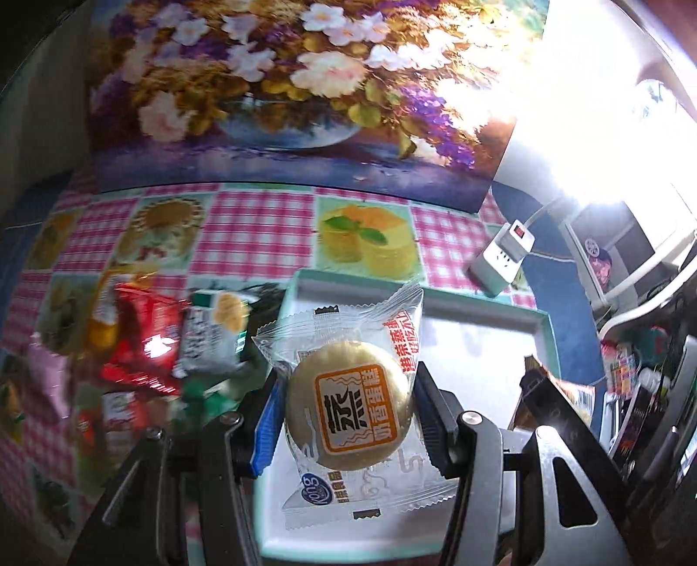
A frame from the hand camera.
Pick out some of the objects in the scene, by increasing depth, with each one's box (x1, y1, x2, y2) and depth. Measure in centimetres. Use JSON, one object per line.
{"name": "red snack packet", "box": [102, 283, 188, 395], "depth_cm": 15.4}
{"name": "white tray", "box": [254, 270, 559, 563], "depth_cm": 25.0}
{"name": "white power strip", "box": [469, 220, 535, 296], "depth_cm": 27.3}

